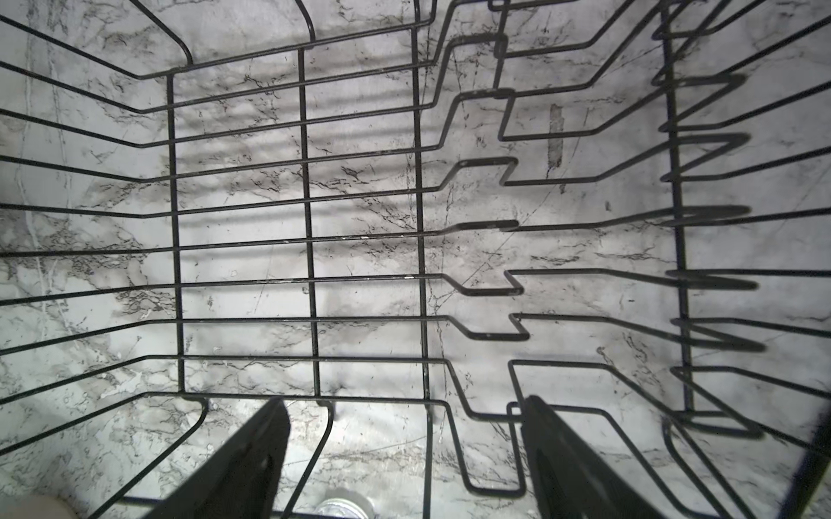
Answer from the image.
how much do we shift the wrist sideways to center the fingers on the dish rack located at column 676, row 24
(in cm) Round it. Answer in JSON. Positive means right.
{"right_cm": 17}
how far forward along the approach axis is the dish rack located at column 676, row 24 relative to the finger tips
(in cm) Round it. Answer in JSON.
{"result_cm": 16}
